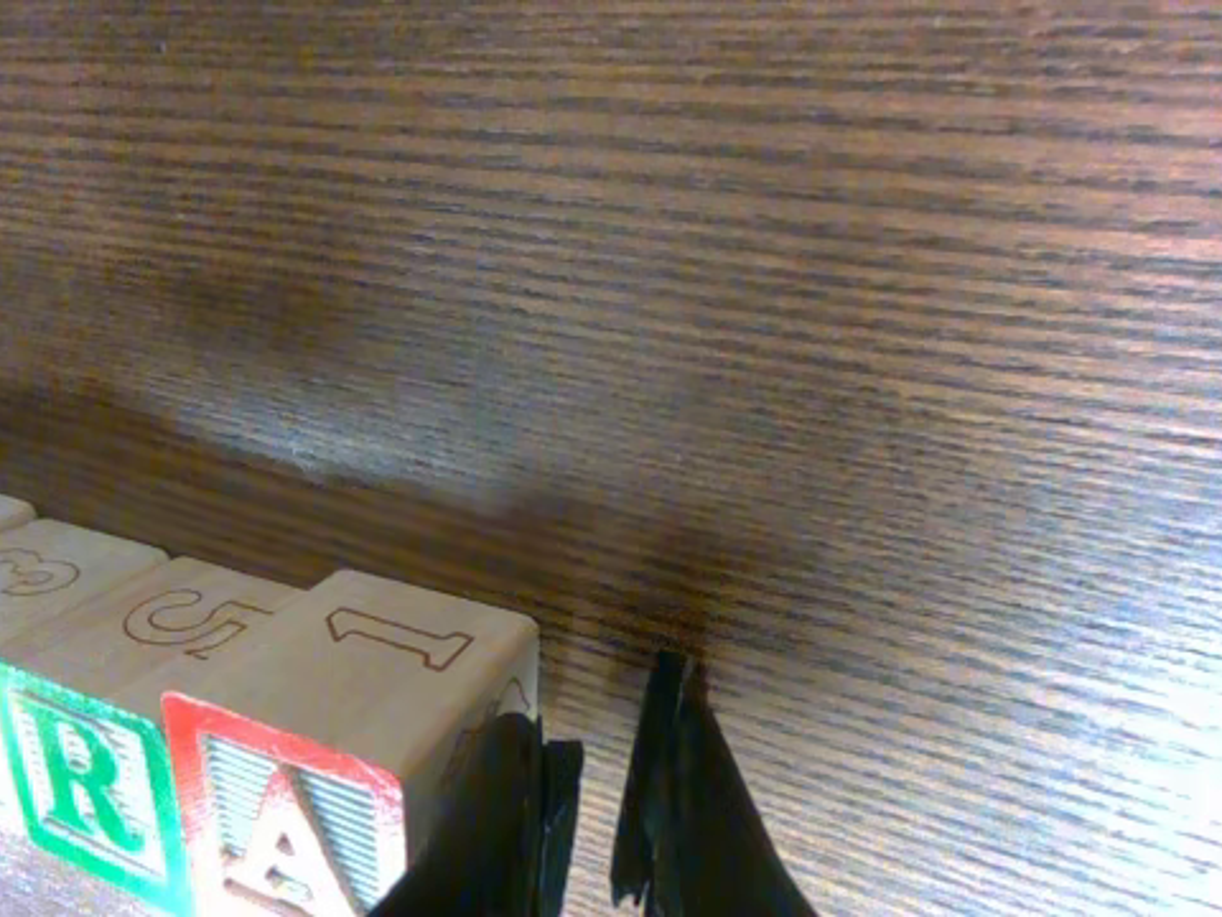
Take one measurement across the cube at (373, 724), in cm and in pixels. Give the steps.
True size ≈ 4.6 cm
Edge pixels: (191, 857), (523, 617)
Apparent size = √((523 - 191)² + (857 - 617)²) = 410 px
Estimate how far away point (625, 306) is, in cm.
8.5
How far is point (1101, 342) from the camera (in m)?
0.069
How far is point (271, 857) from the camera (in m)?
0.088
